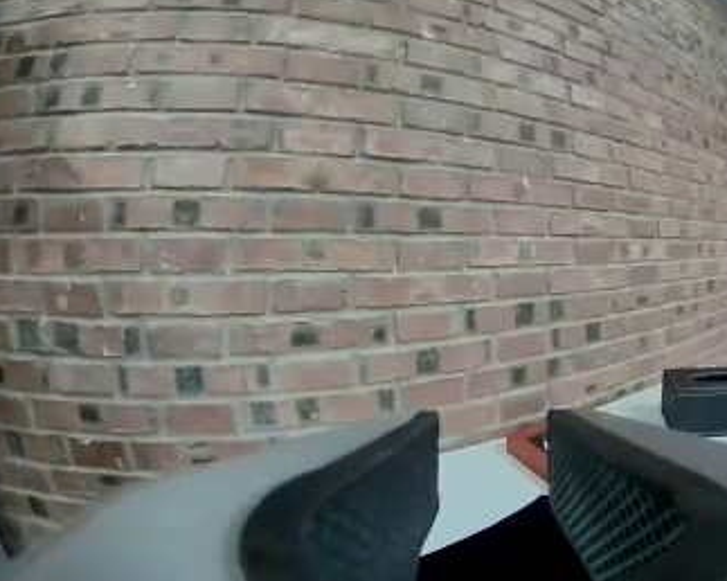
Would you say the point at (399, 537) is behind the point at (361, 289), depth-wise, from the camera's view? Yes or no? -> no
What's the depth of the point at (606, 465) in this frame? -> 6.1 cm
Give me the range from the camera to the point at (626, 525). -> 5.2 cm
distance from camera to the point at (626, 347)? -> 62.0 cm
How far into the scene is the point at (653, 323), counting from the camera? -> 62.9 cm
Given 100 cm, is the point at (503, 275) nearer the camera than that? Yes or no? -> yes
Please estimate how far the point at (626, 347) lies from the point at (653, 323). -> 11.8 cm
